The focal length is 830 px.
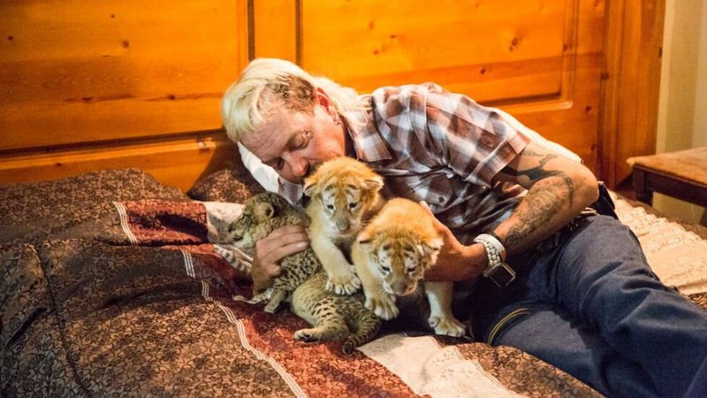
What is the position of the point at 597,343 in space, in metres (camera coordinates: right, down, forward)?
(0.55, 0.32, 1.86)

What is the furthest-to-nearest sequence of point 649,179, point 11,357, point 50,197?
point 649,179, point 50,197, point 11,357

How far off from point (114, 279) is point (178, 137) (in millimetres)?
952

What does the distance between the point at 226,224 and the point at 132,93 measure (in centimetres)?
65

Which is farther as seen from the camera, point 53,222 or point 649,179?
point 649,179

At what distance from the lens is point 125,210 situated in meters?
2.47

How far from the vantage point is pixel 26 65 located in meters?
2.75

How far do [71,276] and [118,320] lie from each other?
23 cm

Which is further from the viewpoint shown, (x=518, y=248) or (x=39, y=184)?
(x=39, y=184)

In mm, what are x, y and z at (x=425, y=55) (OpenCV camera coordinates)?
(291, -581, 3375)

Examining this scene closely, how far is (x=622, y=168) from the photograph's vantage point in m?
3.83

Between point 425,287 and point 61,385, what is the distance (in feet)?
2.97

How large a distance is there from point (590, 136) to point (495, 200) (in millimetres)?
1705

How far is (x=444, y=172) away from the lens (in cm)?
226

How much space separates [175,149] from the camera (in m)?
3.05

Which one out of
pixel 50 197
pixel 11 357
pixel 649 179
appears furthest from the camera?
pixel 649 179

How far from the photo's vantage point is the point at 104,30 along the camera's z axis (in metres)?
2.84

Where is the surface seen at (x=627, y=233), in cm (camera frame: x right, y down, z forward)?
(71, 9, 216)

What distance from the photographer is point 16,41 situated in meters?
2.72

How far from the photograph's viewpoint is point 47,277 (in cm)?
222

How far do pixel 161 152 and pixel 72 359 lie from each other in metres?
1.17

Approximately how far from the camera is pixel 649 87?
3797mm

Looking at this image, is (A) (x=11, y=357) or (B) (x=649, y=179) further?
(B) (x=649, y=179)
